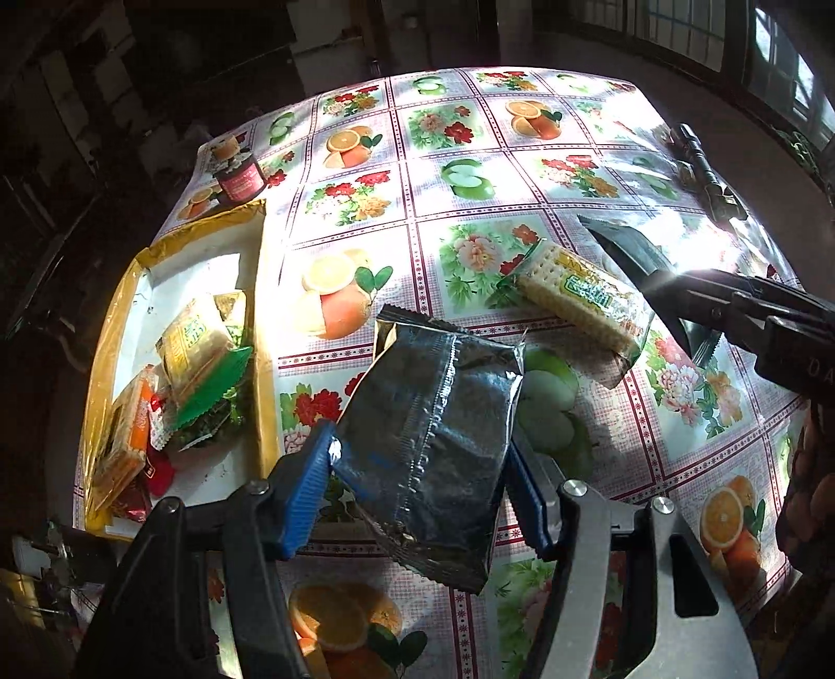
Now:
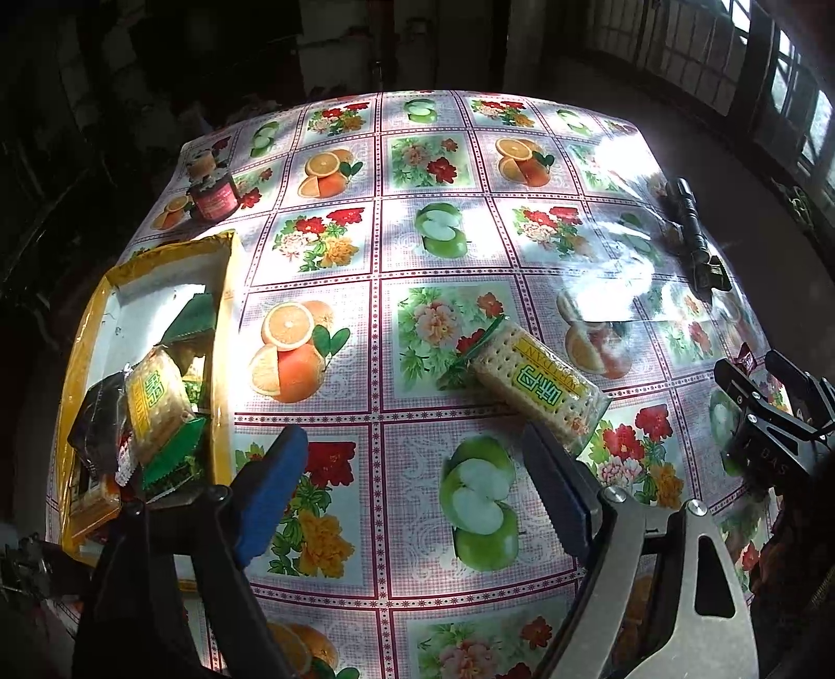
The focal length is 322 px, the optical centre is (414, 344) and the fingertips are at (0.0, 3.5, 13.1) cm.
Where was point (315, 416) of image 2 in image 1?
[364, 347]
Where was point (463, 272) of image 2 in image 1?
[495, 210]
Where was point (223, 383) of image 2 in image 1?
[264, 333]
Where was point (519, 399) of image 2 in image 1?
[570, 305]
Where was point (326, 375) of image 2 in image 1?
[373, 308]
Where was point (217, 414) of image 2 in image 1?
[260, 359]
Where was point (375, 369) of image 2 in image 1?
[422, 296]
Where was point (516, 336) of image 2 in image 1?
[556, 251]
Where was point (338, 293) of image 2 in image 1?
[377, 239]
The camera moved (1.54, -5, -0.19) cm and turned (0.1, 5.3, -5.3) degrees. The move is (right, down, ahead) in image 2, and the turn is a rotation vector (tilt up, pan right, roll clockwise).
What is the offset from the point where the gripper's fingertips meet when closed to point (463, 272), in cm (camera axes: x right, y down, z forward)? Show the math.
Same point in image 1: (495, 210)
Lens distortion: too large to triangulate
Estimated depth ~ 26.7 cm
Right of the camera ~ 4.2 cm
Down from the camera ~ -6.1 cm
From the fingertips = (right, down, depth) - fingertips = (4.2, -6.1, 26.7) - (0.0, 3.5, 13.1) = (4.2, -9.6, 13.6) cm
Would the fingertips close on that exact spot? no
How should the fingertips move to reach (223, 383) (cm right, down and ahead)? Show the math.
Same point in image 1: (264, 333)
Lens distortion: too large to triangulate
Estimated depth ~ 19.0 cm
Right of the camera ~ -13.0 cm
Down from the camera ~ 2.6 cm
From the fingertips = (right, down, depth) - fingertips = (-13.0, 2.6, 19.0) - (0.0, 3.5, 13.1) = (-13.0, -0.9, 5.9) cm
Would the fingertips close on that exact spot? no
